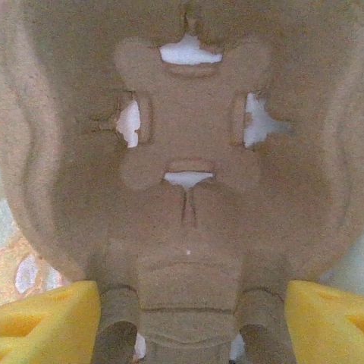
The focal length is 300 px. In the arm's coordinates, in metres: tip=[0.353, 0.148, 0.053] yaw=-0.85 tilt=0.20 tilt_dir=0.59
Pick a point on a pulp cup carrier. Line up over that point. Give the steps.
Pulp cup carrier: at (186, 151)
Spot straight below the gripper: (191, 295)
Error right in the picture ≈ 0.000 m
Error up in the picture ≈ 0.039 m
Picture right, in the arm's axes = (cos(yaw), sin(yaw)) = (cos(-0.85), sin(-0.85)) = (0.660, -0.751)
Picture up, in the arm's axes = (-sin(yaw), cos(yaw)) = (0.751, 0.660)
Move = error right × picture right + error up × picture up = 0.000 × (0.660, -0.751) + 0.039 × (0.751, 0.660) = (0.029, 0.026) m
Goal = tip + move = (0.353, 0.148) + (0.029, 0.026) = (0.382, 0.174) m
Length of the move = √(0.029² + 0.026²) = 0.039 m
Lined up already (within 0.02 m)? 0.039 ≥ 0.02, so no
